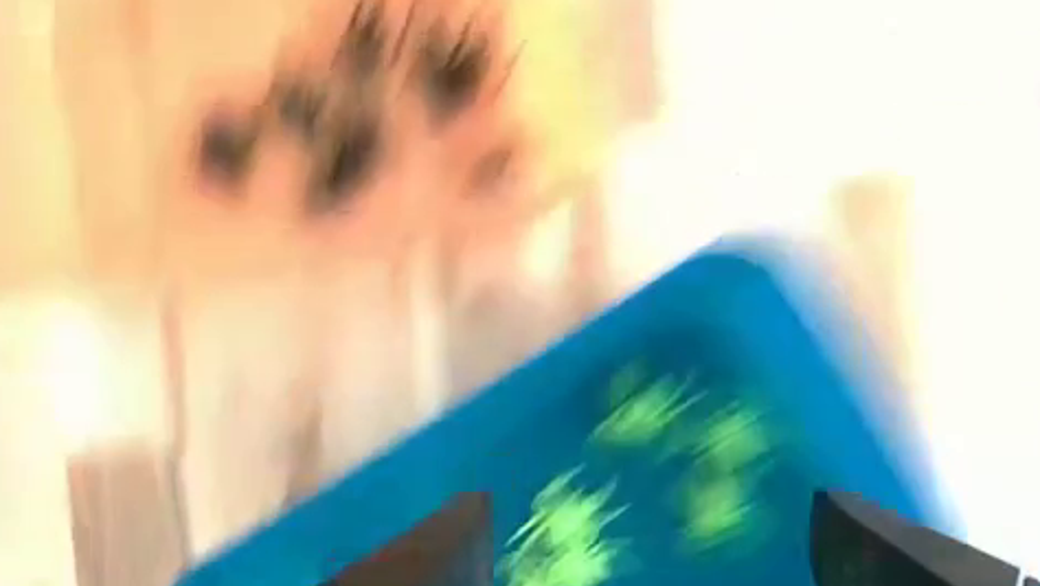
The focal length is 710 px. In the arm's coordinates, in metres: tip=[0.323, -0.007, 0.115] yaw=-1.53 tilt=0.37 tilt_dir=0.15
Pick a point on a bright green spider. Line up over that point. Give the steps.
Bright green spider: pixel (716, 494)
Where the gripper would land: (643, 455)
Gap right in the image ≈ 0.023 m
Gap up in the image ≈ -0.014 m
Image right, in the arm's axes = (cos(yaw), sin(yaw)) = (cos(-1.53), sin(-1.53)) = (0.041, -0.999)
Image up, in the arm's axes = (-sin(yaw), cos(yaw)) = (0.999, 0.041)
Move = gap right × image right + gap up × image up = 0.023 × (0.041, -0.999) + (-0.014) × (0.999, 0.041) = (-0.013, -0.024) m
New position = tip + move = (0.323, -0.007) + (-0.013, -0.024) = (0.310, -0.031) m
Distance to move = √((-0.013)² + (-0.024)²) = 0.027 m
Already lined up (within 0.02 m)? 0.027 ≥ 0.02, so no
